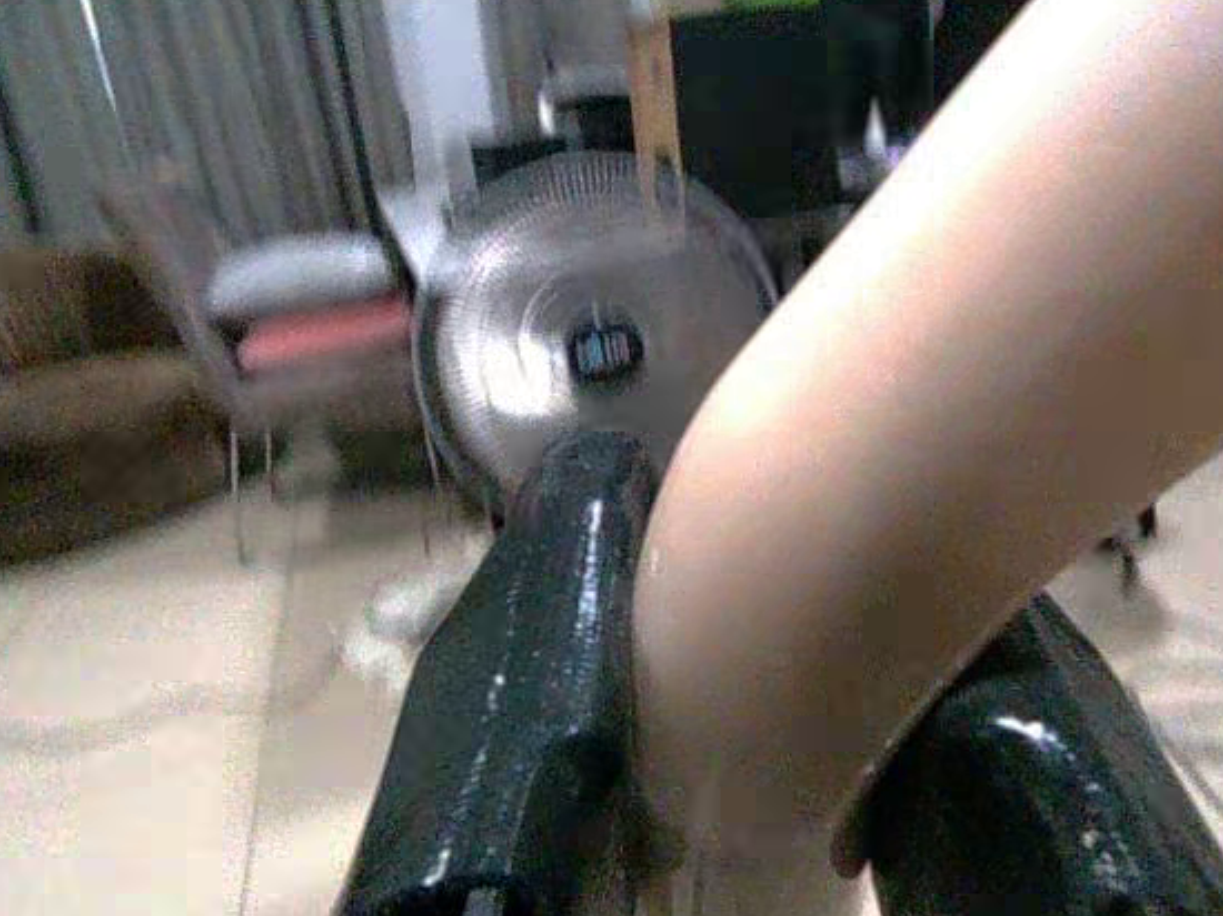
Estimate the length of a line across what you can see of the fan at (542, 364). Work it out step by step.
Physical span ≈ 42.8 cm
Edge pixels: (463, 484), (670, 173)
Span in pixels = √((670 − 463)² + (484 − 173)²) = 374 px
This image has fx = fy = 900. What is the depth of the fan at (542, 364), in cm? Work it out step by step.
Distance from the camera = focal length × physical span / span in pixels = 900 × 42.8 / 374 = 103.0 cm
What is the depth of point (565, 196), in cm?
102.9
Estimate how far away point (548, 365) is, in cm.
100.5
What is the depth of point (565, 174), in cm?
104.0
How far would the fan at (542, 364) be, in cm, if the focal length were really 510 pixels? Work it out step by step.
Distance from the camera = focal length × physical span / span in pixels = 510 × 42.8 / 374 = 58.4 cm
